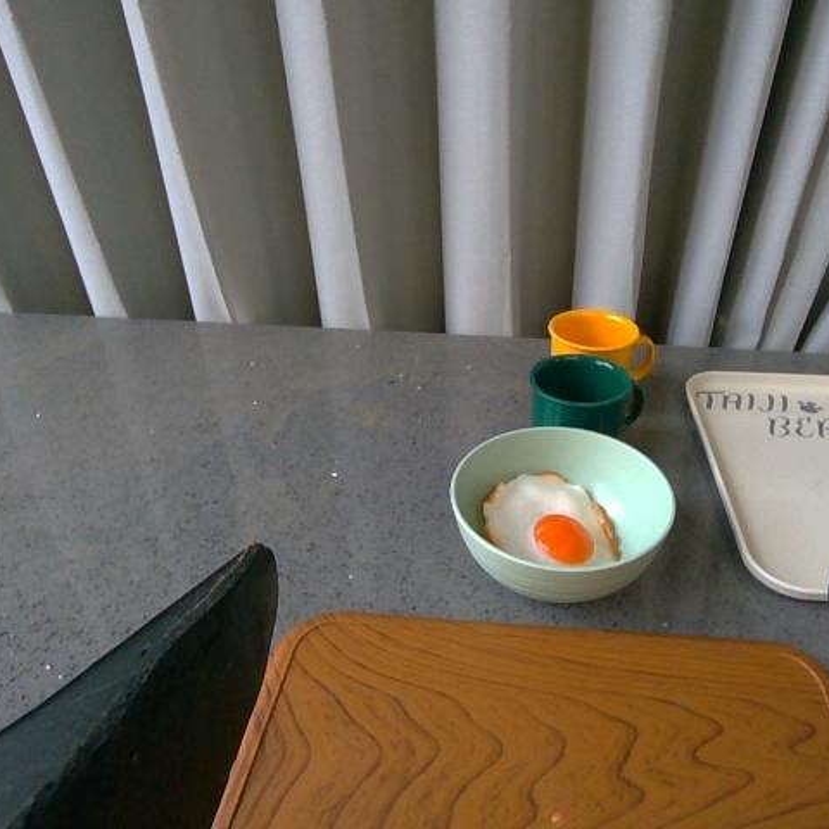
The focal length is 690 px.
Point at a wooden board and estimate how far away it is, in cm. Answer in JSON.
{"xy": [392, 721], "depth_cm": 32.2}
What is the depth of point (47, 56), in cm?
57.6
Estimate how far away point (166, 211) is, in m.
0.69
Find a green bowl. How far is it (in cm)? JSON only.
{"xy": [631, 487], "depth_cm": 43.1}
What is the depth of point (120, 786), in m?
0.07
